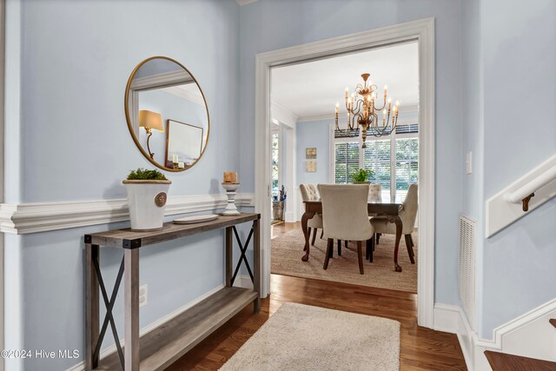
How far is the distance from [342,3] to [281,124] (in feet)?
14.7

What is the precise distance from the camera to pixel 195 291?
2.09 metres

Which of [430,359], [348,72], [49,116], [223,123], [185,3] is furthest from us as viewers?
[348,72]

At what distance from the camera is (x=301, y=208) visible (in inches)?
280

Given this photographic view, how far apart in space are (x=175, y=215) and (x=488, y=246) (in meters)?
1.73

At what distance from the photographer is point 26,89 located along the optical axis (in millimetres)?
1127

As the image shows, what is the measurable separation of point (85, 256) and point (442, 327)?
2.15 meters

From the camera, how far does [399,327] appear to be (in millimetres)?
1937

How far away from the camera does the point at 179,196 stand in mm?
1922

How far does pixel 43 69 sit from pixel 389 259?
3.71 meters

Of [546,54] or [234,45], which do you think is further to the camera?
[234,45]

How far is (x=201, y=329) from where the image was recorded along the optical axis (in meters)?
1.64

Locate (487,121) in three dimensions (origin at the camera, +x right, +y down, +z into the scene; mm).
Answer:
(942, -289, 1309)

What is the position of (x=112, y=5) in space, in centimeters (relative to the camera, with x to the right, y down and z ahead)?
(-84, -92, 148)

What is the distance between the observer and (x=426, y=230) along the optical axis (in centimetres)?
195

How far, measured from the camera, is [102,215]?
4.68ft

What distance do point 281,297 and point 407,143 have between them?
16.7 ft

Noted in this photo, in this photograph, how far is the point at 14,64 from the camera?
1.12 metres

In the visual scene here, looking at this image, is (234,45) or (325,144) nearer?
(234,45)

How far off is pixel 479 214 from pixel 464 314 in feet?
2.41

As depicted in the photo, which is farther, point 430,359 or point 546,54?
point 430,359

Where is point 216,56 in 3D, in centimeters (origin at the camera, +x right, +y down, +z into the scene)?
(-48, -100, 227)

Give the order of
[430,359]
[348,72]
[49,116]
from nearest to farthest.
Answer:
[49,116]
[430,359]
[348,72]
